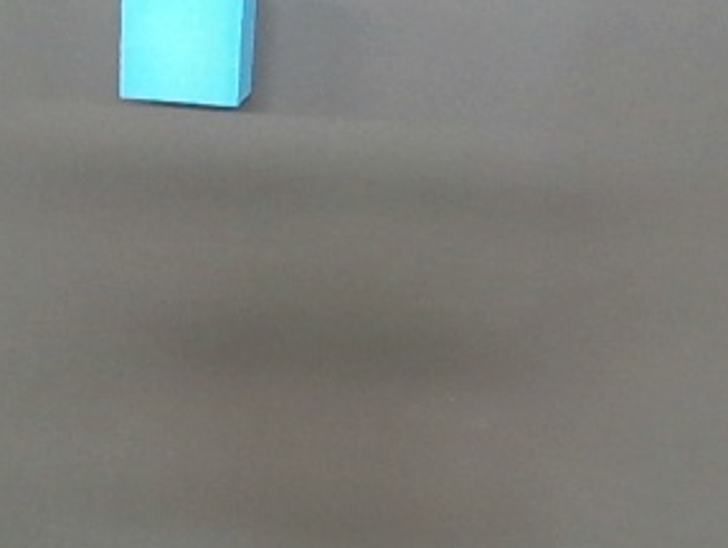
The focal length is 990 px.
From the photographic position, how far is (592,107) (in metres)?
0.561

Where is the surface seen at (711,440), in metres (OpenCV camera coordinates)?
(0.219, 0.104, 0.625)

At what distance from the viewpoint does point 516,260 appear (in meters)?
0.589

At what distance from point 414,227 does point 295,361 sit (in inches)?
4.40

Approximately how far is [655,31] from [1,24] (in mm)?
370

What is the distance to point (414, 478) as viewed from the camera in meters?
0.633

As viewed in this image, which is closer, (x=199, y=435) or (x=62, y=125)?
(x=62, y=125)

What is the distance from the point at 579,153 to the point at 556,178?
0.020m

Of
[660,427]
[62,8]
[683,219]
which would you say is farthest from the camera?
[660,427]

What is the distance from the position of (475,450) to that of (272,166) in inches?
8.67

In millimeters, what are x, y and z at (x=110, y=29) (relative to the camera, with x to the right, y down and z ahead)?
(-143, -139, 549)

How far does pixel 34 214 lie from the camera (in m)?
0.580

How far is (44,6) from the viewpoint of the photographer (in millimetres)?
545

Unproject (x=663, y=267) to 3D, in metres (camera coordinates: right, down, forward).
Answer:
(0.180, -0.004, 0.591)

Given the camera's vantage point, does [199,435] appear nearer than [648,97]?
No

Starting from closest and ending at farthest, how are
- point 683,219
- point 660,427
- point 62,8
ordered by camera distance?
point 62,8 → point 683,219 → point 660,427

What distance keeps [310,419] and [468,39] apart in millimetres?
252

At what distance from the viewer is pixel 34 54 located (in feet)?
1.812

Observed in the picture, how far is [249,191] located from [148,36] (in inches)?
4.72

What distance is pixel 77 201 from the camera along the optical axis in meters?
0.578

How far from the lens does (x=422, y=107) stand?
56.2cm

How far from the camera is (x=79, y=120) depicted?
564 mm

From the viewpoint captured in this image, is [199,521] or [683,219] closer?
[683,219]
